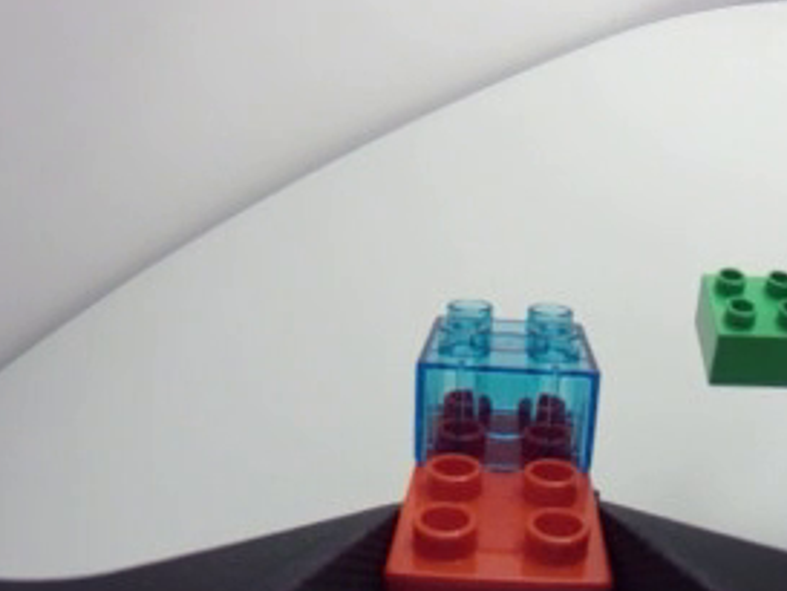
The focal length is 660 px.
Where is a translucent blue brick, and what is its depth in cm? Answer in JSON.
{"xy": [508, 379], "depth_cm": 11.1}
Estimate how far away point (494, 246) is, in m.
0.439
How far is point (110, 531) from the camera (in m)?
0.317
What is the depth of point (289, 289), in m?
0.463
